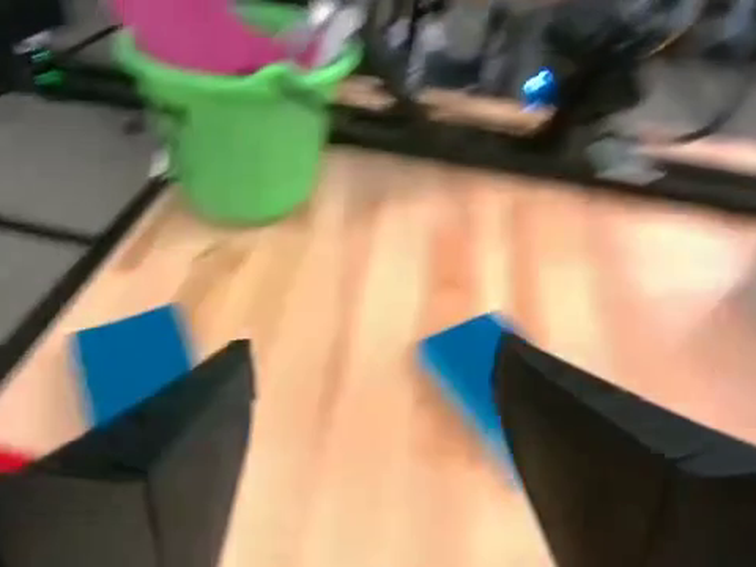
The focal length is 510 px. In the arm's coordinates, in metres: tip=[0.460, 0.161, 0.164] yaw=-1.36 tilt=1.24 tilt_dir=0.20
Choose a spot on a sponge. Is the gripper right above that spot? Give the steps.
Sponge: pixel (473, 370)
Where the gripper would land: below the image
Gap right in the image ≈ 0.080 m
Gap up in the image ≈ 0.133 m
Image right, in the arm's axes = (cos(yaw), sin(yaw)) = (cos(-1.36), sin(-1.36)) = (0.209, -0.978)
Image up, in the arm's axes = (-sin(yaw), cos(yaw)) = (0.978, 0.209)
Move = gap right × image right + gap up × image up = 0.080 × (0.209, -0.978) + 0.133 × (0.978, 0.209) = (0.147, -0.050) m
Target = tip + move = (0.460, 0.161) + (0.147, -0.050) = (0.607, 0.111) m
Length of the move = √(0.147² + (-0.050)²) = 0.155 m
Lined up (within 0.02 m)? 0.155 ≥ 0.02, so no
